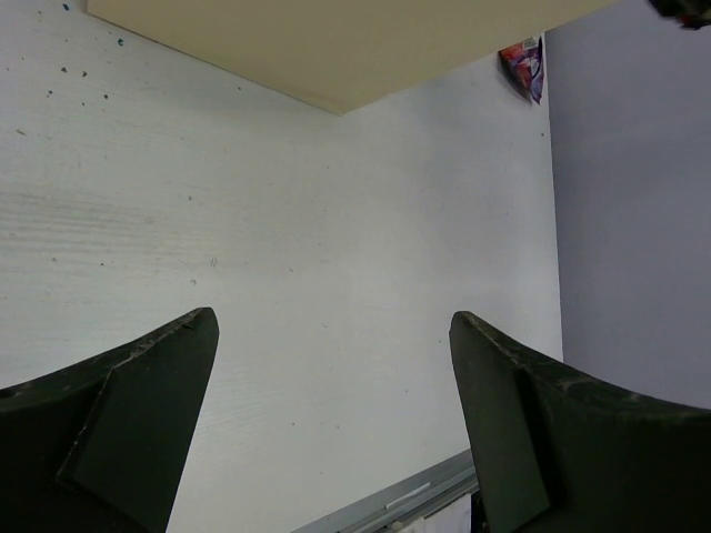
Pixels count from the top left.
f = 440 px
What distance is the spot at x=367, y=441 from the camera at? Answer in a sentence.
Its depth is about 15.4 inches.
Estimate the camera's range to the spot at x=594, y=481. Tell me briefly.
Estimated at 2.5 inches.
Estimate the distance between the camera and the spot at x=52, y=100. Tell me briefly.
Maybe 9.3 inches.
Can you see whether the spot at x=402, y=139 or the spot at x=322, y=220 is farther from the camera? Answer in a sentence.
That would be the spot at x=402, y=139.
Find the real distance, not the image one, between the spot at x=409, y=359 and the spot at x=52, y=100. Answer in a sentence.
The distance is about 14.0 inches.
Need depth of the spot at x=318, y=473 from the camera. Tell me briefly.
13.8 inches from the camera.
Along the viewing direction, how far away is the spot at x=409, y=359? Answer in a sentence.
The camera is 17.4 inches from the spot at x=409, y=359.
